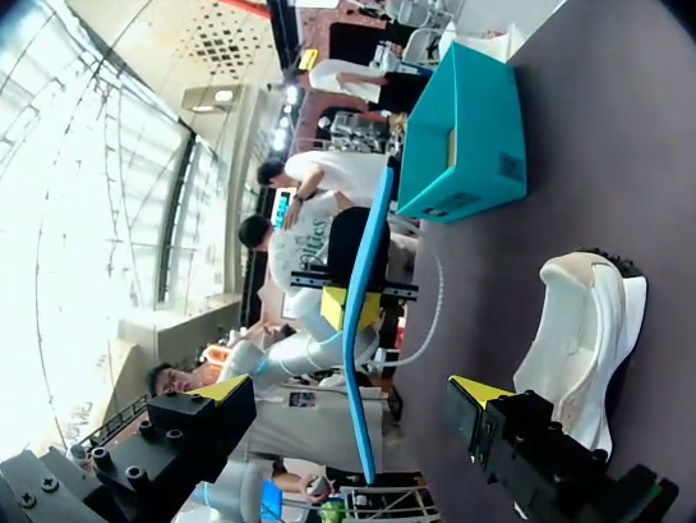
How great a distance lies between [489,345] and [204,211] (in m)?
7.266

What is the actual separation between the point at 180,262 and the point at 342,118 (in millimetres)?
4996

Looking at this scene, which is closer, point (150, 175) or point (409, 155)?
point (409, 155)

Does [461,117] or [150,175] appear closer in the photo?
[461,117]

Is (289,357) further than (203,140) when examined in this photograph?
No

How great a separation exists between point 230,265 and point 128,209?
336.9 centimetres

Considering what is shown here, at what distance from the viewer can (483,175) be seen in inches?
14.00

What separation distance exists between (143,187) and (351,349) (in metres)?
6.391

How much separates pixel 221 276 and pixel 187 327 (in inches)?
86.09

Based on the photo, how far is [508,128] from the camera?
358 millimetres

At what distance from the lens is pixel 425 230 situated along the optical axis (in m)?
0.868

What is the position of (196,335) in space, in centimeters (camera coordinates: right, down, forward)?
(-359.6, 167.9, 544.0)

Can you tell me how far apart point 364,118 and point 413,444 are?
206.36 inches

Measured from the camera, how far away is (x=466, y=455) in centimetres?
36.5

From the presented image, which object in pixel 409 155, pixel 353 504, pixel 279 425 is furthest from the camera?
pixel 353 504

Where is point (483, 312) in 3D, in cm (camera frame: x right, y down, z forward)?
(25.6, 9.3, 45.7)

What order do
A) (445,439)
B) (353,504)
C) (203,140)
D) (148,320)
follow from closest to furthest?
1. (445,439)
2. (353,504)
3. (148,320)
4. (203,140)

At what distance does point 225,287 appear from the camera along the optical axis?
710.7cm

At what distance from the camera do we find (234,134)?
577.7 centimetres

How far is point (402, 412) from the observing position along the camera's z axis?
0.756m

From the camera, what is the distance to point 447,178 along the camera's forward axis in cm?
38.8

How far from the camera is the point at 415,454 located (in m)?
0.575

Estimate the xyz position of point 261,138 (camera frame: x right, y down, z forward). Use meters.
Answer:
(-2.259, -3.246, 6.285)
